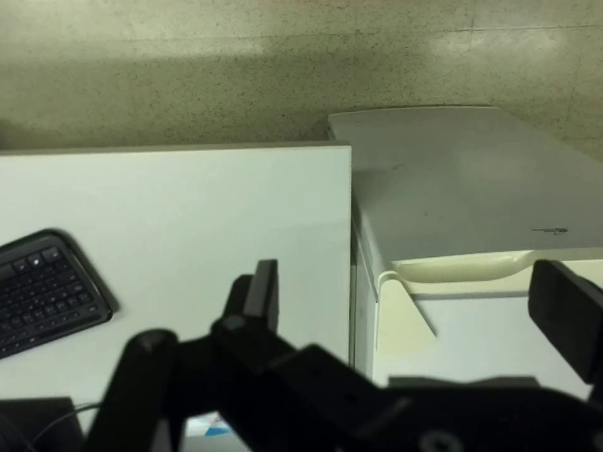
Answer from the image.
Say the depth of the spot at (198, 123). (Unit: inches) I'd say 51.6 in.
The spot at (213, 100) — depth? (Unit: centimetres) Around 128.5 cm.
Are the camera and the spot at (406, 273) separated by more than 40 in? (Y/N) N
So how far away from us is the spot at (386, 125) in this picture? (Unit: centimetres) I'd say 114.6 cm.
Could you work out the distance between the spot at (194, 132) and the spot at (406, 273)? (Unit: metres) Estimated: 0.933 m.
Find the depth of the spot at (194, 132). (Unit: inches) Estimated at 52.1 in.
